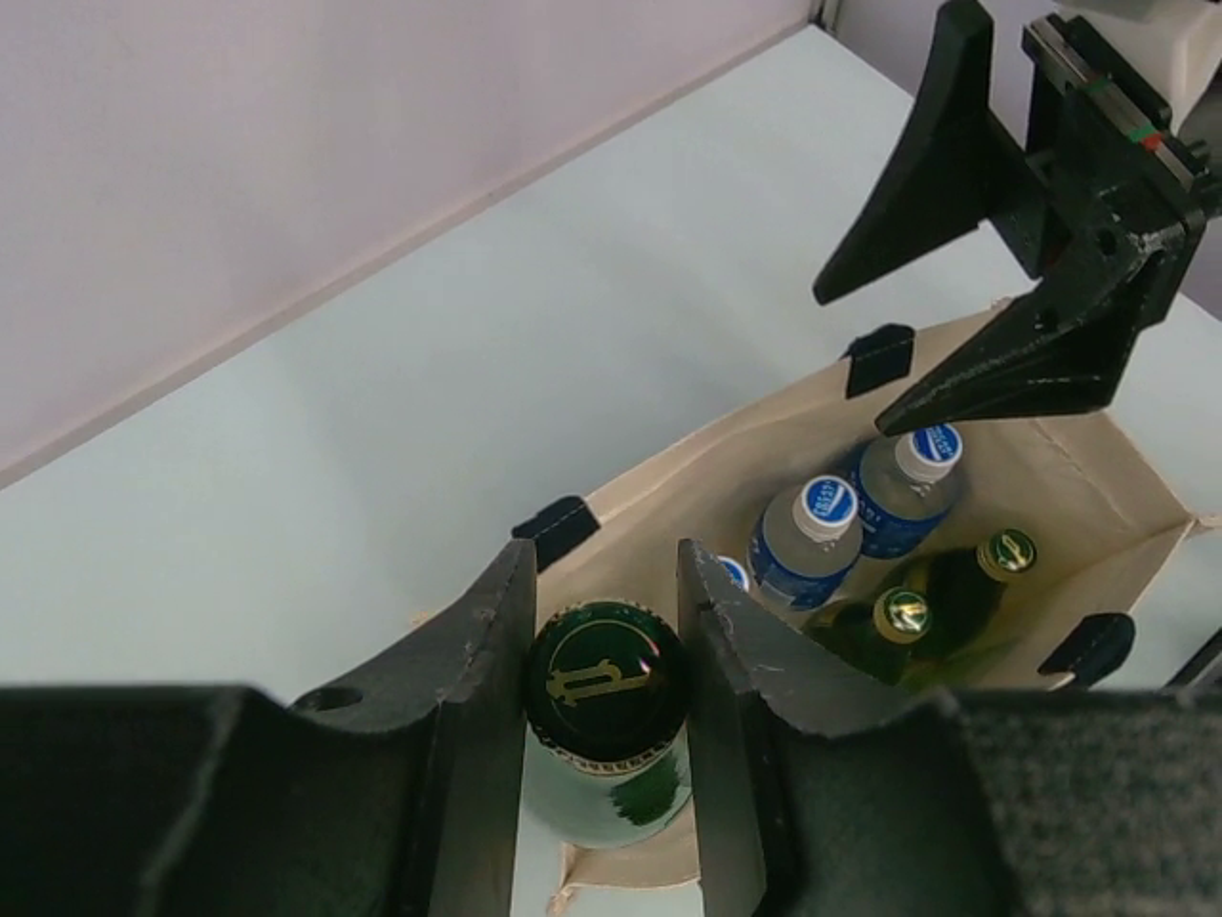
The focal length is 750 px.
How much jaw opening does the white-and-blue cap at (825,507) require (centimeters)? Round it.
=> About 3 cm
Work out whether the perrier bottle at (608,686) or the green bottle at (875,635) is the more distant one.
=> The green bottle
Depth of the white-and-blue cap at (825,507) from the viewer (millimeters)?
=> About 395 mm
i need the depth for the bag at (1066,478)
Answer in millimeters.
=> About 385 mm
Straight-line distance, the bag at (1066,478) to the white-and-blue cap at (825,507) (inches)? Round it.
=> About 5 in
